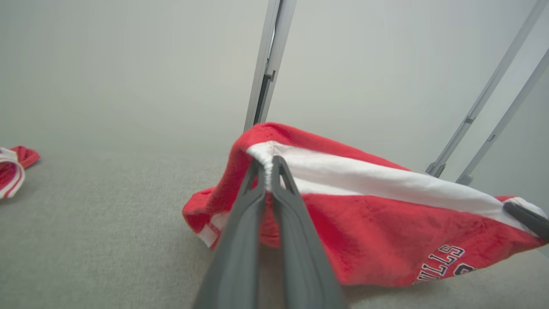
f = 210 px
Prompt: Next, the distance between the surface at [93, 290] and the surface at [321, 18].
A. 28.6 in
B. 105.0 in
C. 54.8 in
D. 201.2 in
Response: A

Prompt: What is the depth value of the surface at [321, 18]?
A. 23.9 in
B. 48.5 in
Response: A

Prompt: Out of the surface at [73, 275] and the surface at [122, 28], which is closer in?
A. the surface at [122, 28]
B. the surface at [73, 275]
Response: B

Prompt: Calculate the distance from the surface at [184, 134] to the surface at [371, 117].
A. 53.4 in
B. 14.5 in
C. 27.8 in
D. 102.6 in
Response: C

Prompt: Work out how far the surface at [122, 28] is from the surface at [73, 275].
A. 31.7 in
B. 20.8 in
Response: B

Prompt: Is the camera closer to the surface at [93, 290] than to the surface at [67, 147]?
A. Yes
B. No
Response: A

